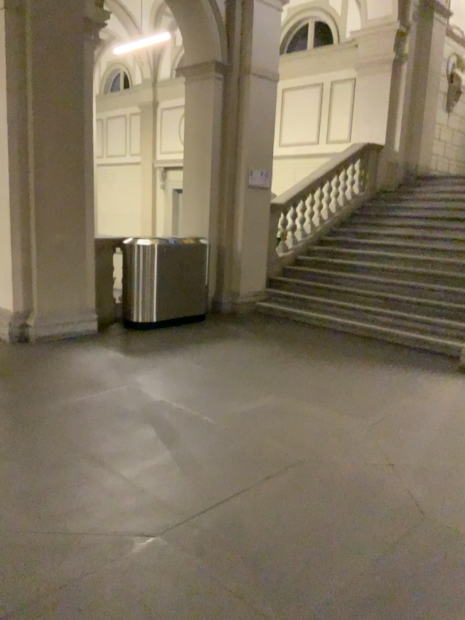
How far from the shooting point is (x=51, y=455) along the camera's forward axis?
2842 millimetres

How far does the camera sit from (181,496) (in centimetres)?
250

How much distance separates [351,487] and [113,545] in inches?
48.2

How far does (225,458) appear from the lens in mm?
2918

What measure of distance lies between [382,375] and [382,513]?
7.11 ft

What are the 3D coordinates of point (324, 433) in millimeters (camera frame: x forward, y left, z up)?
(3299, -594, -832)

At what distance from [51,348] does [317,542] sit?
343 cm

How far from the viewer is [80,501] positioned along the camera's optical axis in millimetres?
2414

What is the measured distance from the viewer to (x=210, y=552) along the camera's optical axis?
2.10m

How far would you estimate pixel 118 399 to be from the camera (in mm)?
3695

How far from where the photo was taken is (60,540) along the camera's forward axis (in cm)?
213

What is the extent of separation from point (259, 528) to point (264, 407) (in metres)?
1.45

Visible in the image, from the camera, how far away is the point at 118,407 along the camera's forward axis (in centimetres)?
356

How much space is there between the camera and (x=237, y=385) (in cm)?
412

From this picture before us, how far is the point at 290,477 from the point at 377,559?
70 centimetres

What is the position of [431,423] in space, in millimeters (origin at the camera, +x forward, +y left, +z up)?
(3496, -1351, -817)

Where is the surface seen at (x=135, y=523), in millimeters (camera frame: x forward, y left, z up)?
(2273, 422, -968)
